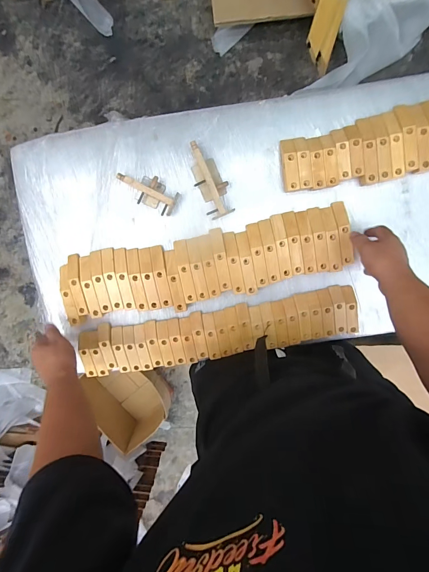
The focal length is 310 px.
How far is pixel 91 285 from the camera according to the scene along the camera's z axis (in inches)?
24.98

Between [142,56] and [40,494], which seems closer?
[40,494]

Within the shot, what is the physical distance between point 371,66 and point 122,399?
1.76 m

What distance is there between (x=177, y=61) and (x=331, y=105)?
2.951ft

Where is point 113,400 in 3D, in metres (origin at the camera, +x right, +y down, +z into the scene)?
(-0.464, 0.526, 1.416)

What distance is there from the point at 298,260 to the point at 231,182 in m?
0.21

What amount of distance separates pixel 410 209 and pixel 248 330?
16.35 inches

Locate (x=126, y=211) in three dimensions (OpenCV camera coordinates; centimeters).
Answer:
(-17.8, -15.1, 62.5)

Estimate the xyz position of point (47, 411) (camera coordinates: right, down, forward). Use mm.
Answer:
(-261, 196, 483)

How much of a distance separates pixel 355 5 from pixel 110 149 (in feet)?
3.44

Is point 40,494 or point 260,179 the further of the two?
point 260,179

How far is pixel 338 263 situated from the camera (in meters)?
0.63

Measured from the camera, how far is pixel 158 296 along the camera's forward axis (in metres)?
0.64

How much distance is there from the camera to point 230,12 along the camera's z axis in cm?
109.9

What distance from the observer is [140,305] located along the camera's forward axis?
644 mm

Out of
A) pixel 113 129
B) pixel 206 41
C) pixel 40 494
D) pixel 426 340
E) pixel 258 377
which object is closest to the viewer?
pixel 40 494

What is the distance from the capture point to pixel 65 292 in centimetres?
64.3

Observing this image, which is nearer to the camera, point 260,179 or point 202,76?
point 260,179

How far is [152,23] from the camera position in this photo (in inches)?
48.05

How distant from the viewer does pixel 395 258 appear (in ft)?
1.58

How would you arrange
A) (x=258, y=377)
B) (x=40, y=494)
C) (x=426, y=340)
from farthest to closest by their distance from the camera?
(x=258, y=377)
(x=426, y=340)
(x=40, y=494)

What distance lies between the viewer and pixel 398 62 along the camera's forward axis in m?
1.20

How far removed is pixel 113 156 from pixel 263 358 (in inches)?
19.10
